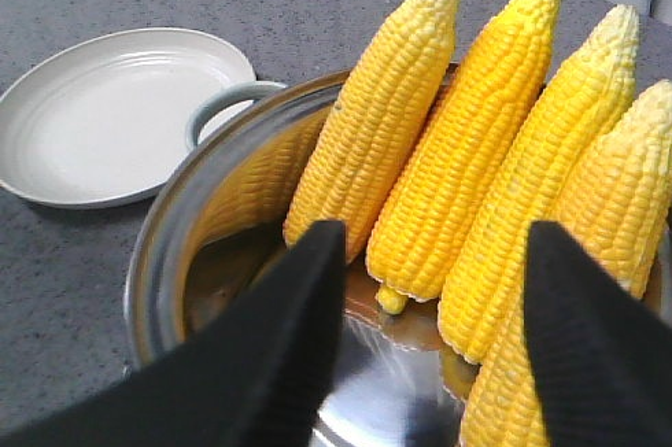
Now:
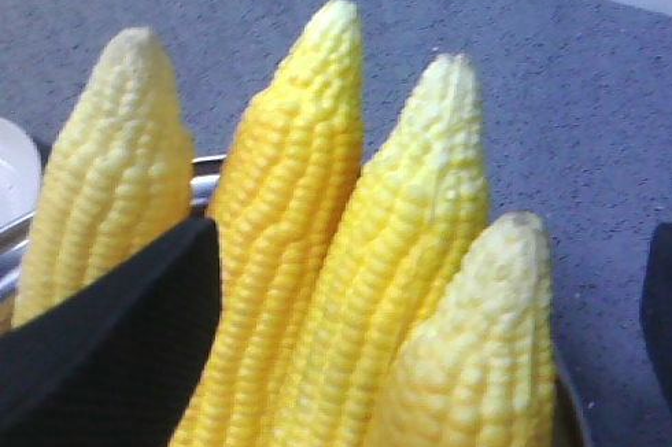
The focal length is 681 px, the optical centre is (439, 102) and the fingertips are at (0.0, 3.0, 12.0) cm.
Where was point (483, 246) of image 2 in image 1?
[649, 93]
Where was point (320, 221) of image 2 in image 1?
[525, 95]
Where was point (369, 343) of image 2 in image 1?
[560, 154]
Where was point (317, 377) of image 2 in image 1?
[524, 172]
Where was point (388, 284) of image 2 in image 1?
[577, 122]
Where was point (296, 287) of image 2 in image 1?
[506, 130]
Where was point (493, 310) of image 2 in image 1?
[654, 122]
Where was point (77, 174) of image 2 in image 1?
[404, 36]
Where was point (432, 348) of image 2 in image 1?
[616, 139]
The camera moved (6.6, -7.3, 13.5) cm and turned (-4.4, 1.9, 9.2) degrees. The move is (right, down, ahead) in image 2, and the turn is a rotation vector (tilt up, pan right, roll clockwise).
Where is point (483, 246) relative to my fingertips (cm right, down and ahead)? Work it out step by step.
Same point in image 1: (649, 93)
Lens distortion: small
Without the rotation = (649, 93) rotated by (4.4, -1.9, -9.2) degrees = (617, 9)
Disparity in y = 9 - 246 = -237 px
Pixels from centre = 9 - 102 = -93 px
Depth = (focal length * move down - pixels from centre * move ahead) / disparity = (681 * (-7.3) - (-93) * 13.5) / (-237) = (-4971.3 - (-1255.5)) / (-237) = -3715.8 / (-237) = 15.7 cm
Right of the camera = (x - centre x) * depth / focal length = (483 - 439) * 15.7 / 681 = 1.0 cm
Down from the camera = (y - centre y) * depth / focal length = (246 - 102) * 15.7 / 681 = 3.3 cm
Offset = (right, down, depth) - fingertips = (1.0, 3.3, 15.7) - (0.0, 3.0, 12.0) = (1.0, 0.3, 3.7) cm
Between the fingers? no
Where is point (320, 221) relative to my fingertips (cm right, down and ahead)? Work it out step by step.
Same point in image 1: (525, 95)
Lens distortion: small
Without the rotation = (525, 95) rotated by (4.4, -1.9, -9.2) degrees = (496, 31)
Disparity in y = 31 - 221 = -190 px
Pixels from centre = 31 - 102 = -71 px
Depth = (focal length * move down - pixels from centre * move ahead) / disparity = (681 * (-7.3) - (-71) * 13.5) / (-190) = (-4971.3 - (-958.5)) / (-190) = -4012.8 / (-190) = 21.1 cm
Right of the camera = (x - centre x) * depth / focal length = (320 - 439) * 21.1 / 681 = -3.7 cm
Down from the camera = (y - centre y) * depth / focal length = (221 - 102) * 21.1 / 681 = 3.7 cm
Offset = (right, down, depth) - fingertips = (-3.7, 3.7, 21.1) - (0.0, 3.0, 12.0) = (-3.7, 0.7, 9.1) cm
Between the fingers? no
